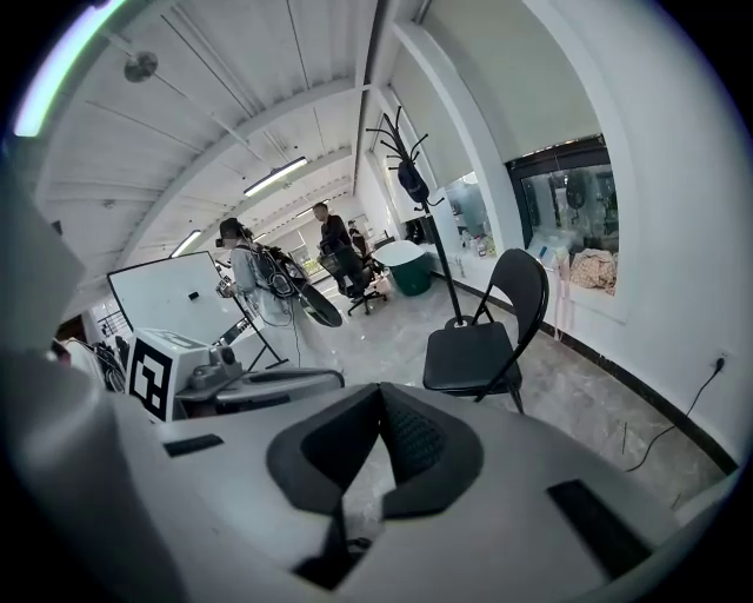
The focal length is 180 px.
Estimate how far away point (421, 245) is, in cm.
311.9
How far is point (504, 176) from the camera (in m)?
0.958
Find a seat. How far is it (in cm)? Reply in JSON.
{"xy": [344, 264], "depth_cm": 243.5}
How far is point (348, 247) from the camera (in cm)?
237.8
